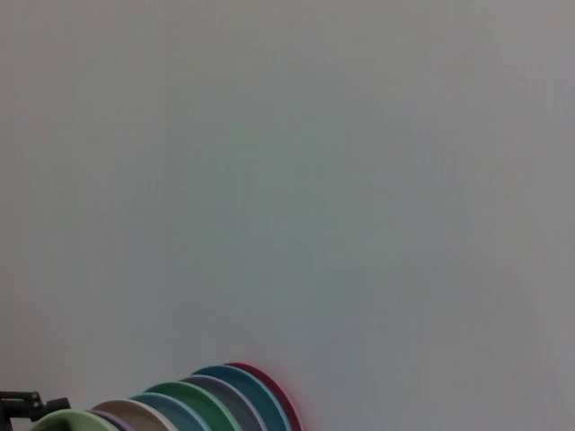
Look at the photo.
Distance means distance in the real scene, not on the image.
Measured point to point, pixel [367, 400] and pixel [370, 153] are 10.3in apart.
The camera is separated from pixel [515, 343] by 19.6in.
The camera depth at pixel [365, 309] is 22.8in.
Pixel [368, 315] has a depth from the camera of 22.7in.
